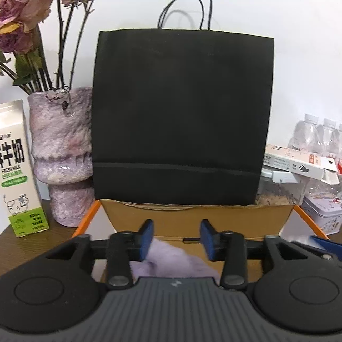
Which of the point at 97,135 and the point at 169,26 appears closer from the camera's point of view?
the point at 97,135

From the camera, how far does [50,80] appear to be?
0.238m

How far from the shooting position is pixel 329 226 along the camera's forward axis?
11.11 inches

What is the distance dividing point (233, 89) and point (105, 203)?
244mm

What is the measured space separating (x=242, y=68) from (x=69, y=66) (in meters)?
0.326

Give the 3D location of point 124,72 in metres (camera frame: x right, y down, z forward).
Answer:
(-0.063, -0.132, 0.236)

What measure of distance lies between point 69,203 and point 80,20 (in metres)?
0.365

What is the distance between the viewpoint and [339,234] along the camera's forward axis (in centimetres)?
28.9

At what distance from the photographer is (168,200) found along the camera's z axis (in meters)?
0.291

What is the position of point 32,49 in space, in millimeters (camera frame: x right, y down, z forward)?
(-185, -163, 173)

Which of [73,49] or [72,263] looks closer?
[72,263]

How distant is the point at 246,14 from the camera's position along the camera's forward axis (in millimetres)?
277

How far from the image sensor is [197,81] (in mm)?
235

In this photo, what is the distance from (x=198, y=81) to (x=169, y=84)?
0.038 m

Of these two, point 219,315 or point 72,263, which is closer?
point 219,315

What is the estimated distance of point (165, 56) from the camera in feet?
0.747

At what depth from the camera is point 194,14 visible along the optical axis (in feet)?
0.935

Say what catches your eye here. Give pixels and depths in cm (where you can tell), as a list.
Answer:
- purple vase (64,155): 26.0 cm
- open cardboard box (196,218)
- milk carton (12,168): 23.6 cm
- lilac cloth (175,260)
- black paper bag (182,118): 25.4 cm
